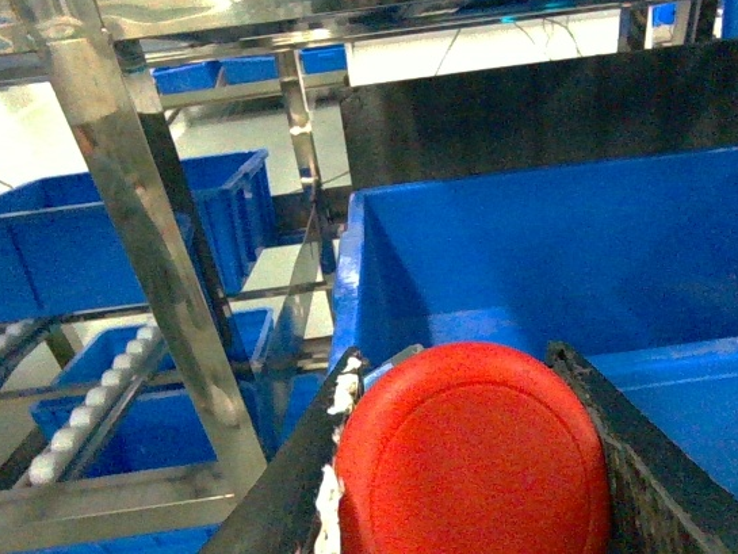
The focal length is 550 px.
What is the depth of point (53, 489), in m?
0.469
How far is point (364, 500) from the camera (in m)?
0.065
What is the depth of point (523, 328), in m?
0.603
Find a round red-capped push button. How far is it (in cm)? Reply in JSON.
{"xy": [470, 451], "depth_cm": 6.8}
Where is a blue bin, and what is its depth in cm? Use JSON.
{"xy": [19, 275], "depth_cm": 75.1}
